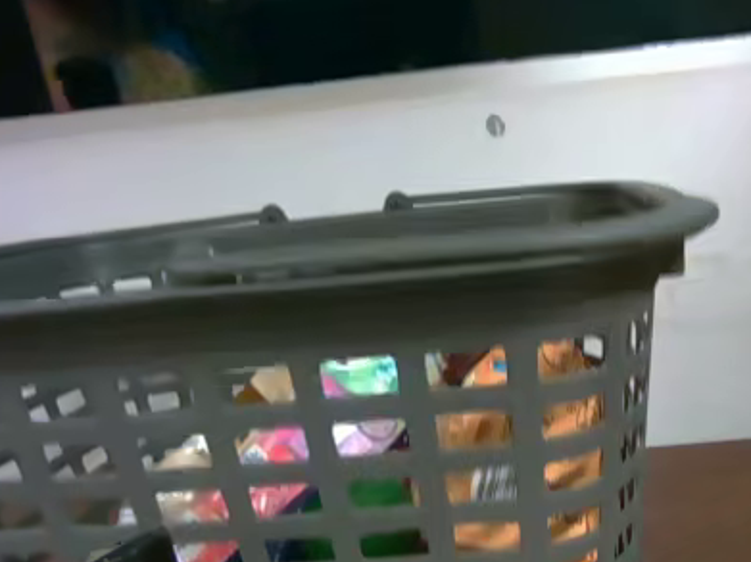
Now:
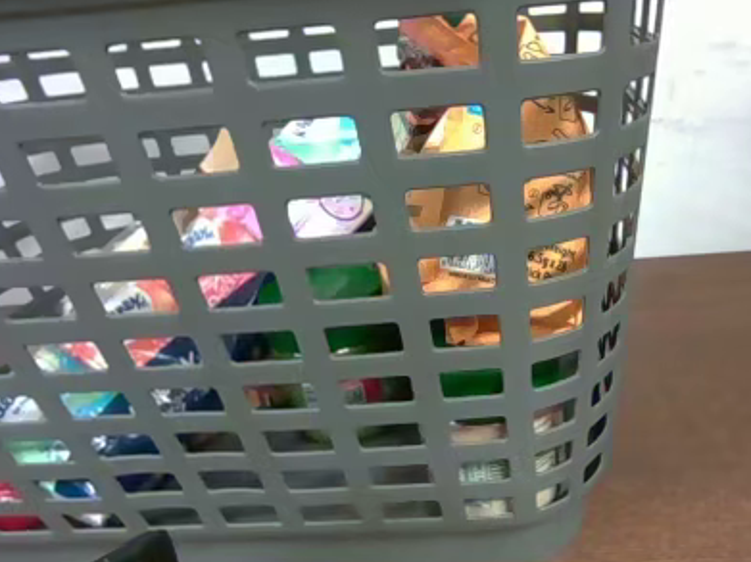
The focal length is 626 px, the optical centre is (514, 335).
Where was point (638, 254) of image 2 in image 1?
[648, 441]
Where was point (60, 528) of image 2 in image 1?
out of view
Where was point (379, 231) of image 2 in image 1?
[421, 504]
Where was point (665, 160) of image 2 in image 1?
[666, 362]
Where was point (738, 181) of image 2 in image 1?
[738, 374]
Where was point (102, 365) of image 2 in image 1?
hidden
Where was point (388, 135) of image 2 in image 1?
[433, 433]
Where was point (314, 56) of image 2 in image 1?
hidden
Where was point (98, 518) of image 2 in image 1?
out of view
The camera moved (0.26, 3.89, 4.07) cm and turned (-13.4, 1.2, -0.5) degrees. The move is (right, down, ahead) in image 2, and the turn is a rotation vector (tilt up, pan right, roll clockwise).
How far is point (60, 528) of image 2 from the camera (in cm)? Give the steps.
Match in image 1: out of view, so can't triangulate
Depth by eye: about 28.5 cm
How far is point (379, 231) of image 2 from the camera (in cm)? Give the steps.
Match in image 1: (421, 504)
Lens distortion: small
Without the rotation = (421, 504) rotated by (13.4, -1.2, 0.5) degrees = (410, 353)
Disparity in y = 353 - 231 = 122 px
Pixels from centre = 353 - 335 = 18 px
Depth = (focal length * move down - pixels from centre * move ahead) / disparity = (626 * 3.89 - 18 * 4.07) / 122 = (2435.14 - 73.26) / 122 = 2361.88 / 122 = 19.4 cm
